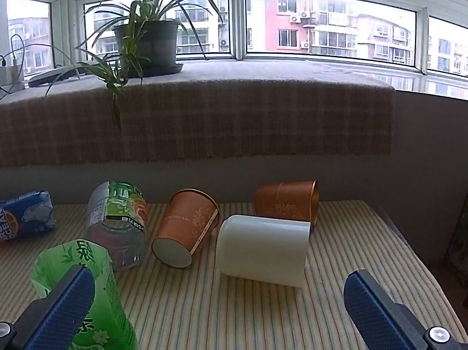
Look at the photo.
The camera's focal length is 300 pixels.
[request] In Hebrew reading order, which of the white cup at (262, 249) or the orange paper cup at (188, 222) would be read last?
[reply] the orange paper cup
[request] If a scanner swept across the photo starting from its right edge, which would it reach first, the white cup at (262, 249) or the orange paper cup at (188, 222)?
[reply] the white cup
